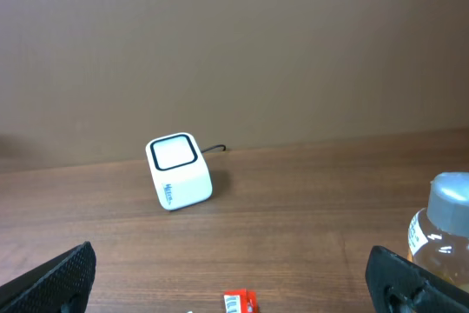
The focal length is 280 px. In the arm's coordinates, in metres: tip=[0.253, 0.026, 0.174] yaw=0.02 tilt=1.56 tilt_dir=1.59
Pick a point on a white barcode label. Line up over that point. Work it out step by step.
White barcode label: pixel (232, 300)
Where the gripper would land: below the image
Offset right in the image ≈ -0.025 m
Offset up in the image ≈ 0.126 m
Image right, in the arm's axes = (cos(yaw), sin(yaw)) = (cos(0.02), sin(0.02)) = (1.000, 0.020)
Image up, in the arm's axes = (-sin(yaw), cos(yaw)) = (-0.020, 1.000)
Move = offset right × image right + offset up × image up = -0.025 × (1.000, 0.020) + 0.126 × (-0.020, 1.000) = (-0.028, 0.126) m
Target = tip + move = (0.253, 0.026) + (-0.028, 0.126) = (0.225, 0.152) m
Length of the move = √((-0.028)² + 0.126²) = 0.129 m
Lined up before moving (within 0.02 m)? 0.129 ≥ 0.02, so no
